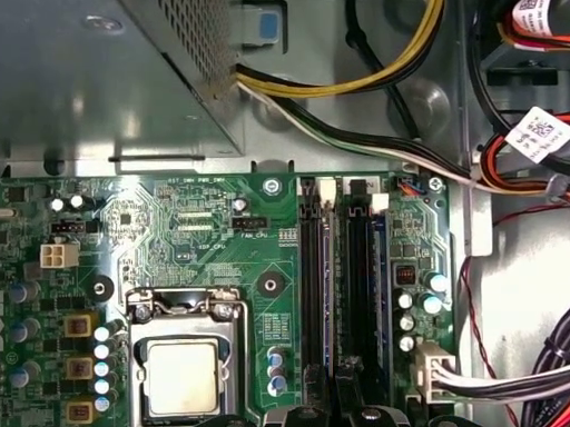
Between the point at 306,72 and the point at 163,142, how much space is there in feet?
0.258

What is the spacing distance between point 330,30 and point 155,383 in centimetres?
17.8

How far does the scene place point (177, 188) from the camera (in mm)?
198

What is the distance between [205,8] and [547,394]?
0.160 m

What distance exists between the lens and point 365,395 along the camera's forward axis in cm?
17.8

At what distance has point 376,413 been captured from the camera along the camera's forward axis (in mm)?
105

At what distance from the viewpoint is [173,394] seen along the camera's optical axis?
19.0 cm

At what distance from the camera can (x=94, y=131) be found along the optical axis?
0.492 feet

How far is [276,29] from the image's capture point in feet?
0.685

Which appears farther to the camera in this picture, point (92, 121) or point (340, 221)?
point (340, 221)

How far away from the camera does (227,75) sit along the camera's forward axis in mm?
162

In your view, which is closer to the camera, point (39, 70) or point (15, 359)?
point (39, 70)

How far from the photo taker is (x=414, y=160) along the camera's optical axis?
0.618 feet

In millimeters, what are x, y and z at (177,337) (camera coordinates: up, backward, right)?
(-53, -191, -46)

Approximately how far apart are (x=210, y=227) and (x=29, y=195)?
8.2 cm

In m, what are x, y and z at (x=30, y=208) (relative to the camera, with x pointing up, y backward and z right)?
(0.002, -0.199, -0.113)

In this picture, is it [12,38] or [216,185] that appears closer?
[12,38]

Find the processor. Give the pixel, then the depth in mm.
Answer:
(184, 375), 189 mm
